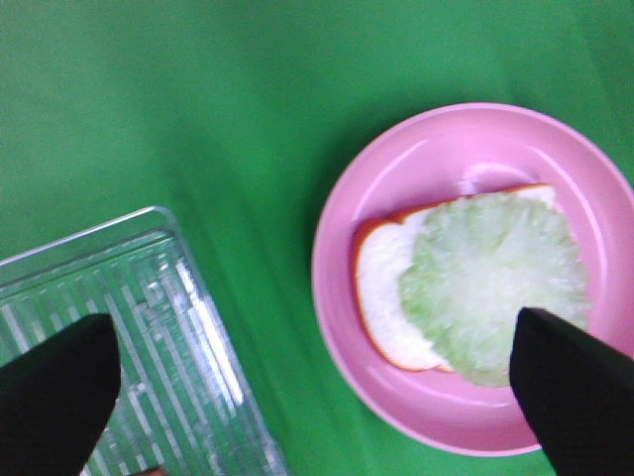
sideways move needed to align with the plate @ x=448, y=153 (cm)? 8.7 to the right
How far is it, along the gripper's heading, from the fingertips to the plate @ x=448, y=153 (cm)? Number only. 19.9
